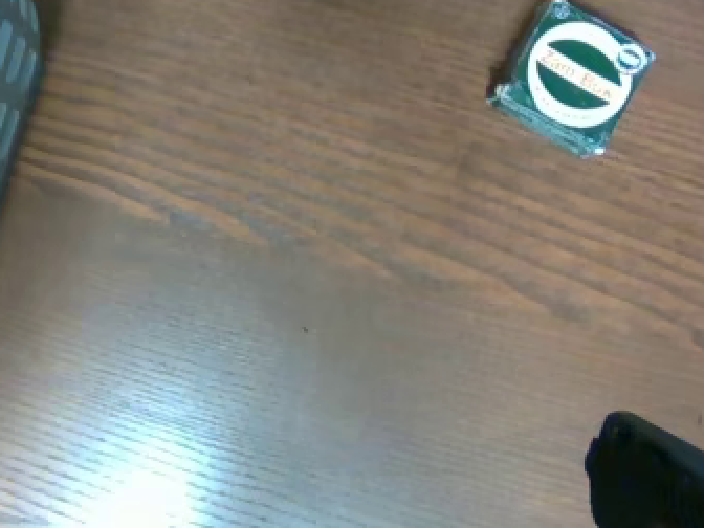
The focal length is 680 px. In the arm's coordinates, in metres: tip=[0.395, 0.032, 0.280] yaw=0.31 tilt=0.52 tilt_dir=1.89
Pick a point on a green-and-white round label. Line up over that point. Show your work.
Green-and-white round label: pixel (581, 63)
Going straight down, the gripper lands at: (253, 307)
Error right in the image ≈ 0.171 m
Error up in the image ≈ 0.131 m
Image right, in the arm's axes = (cos(yaw), sin(yaw)) = (cos(0.31), sin(0.31)) = (0.952, 0.305)
Image up, in the arm's axes = (-sin(yaw), cos(yaw)) = (-0.305, 0.952)
Move = error right × image right + error up × image up = 0.171 × (0.952, 0.305) + 0.131 × (-0.305, 0.952) = (0.123, 0.177) m
Goal = tip + move = (0.395, 0.032) + (0.123, 0.177) = (0.518, 0.209) m
Distance to move = √(0.123² + 0.177²) = 0.216 m
Lined up before moving (within 0.02 m)? 0.216 ≥ 0.02, so no
